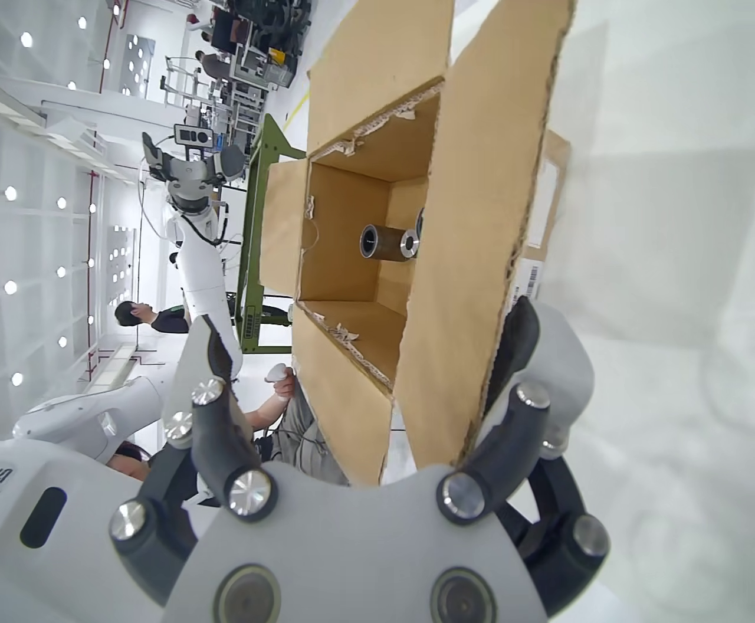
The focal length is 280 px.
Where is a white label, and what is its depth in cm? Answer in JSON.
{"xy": [549, 171], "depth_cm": 23.9}
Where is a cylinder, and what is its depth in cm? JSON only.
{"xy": [378, 243], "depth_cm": 40.7}
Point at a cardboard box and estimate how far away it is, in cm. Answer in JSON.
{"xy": [404, 135], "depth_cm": 27.3}
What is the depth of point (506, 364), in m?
0.084
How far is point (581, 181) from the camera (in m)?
0.246
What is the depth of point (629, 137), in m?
0.210
